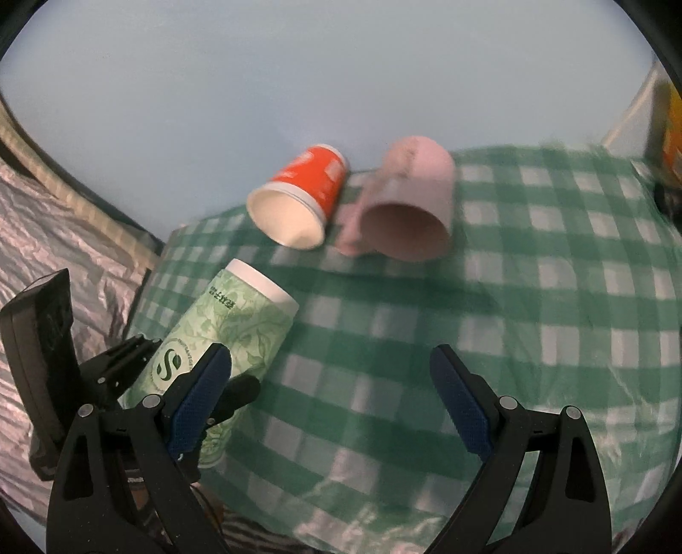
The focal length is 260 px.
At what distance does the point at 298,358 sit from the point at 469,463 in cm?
16.5

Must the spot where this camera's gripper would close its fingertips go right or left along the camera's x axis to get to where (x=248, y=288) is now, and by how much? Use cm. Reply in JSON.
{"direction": "left", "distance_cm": 5.0}

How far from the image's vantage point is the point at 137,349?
169mm

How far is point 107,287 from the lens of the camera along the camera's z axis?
0.497 metres

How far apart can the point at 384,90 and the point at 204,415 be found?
0.292 meters

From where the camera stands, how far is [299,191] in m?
0.229

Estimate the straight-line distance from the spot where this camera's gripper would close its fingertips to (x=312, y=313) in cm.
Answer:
11.4

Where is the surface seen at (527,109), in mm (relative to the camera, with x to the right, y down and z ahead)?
(203, -176, 175)

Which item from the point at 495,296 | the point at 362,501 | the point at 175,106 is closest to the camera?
the point at 362,501

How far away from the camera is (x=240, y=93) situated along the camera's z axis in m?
0.235

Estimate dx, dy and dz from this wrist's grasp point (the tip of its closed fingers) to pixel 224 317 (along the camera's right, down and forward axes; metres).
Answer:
(-0.064, -0.013, 0.015)

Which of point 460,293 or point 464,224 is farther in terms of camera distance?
point 464,224

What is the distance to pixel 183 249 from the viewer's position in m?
0.444

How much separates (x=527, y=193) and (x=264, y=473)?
355 mm

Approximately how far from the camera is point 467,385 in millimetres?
77

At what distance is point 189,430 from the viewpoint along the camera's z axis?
6.7 centimetres

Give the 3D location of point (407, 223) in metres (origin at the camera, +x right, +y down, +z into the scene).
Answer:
(0.066, -0.048, 0.222)

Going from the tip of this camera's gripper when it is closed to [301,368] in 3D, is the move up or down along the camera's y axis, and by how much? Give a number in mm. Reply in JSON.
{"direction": "down", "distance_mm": 41}

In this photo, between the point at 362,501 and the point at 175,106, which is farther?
the point at 175,106

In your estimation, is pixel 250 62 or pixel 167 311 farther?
pixel 167 311

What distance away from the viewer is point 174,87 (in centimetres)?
22.2

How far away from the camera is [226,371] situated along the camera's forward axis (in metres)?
0.103

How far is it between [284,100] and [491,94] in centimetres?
22.2

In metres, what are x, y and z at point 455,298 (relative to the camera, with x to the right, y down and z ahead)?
(0.096, 0.016, 0.188)

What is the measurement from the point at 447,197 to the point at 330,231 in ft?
0.459

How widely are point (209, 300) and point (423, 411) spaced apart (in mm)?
159

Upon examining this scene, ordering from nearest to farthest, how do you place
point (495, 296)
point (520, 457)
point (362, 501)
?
point (520, 457), point (362, 501), point (495, 296)
